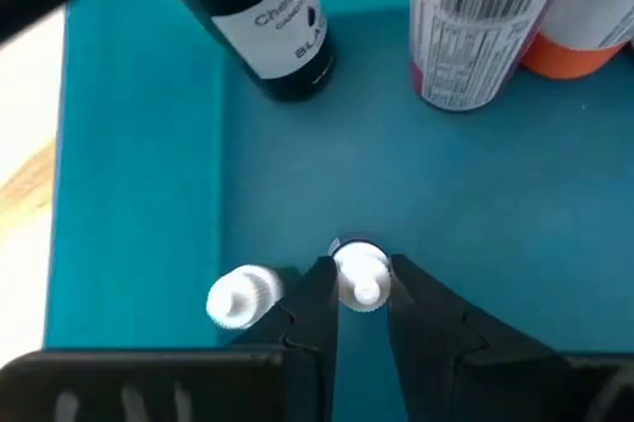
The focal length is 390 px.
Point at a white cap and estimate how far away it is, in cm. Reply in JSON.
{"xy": [245, 294], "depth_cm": 10.4}
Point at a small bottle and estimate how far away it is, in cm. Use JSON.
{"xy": [263, 20], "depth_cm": 9.8}
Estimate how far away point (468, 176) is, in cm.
13.6
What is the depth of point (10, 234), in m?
0.171
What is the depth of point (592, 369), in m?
0.034
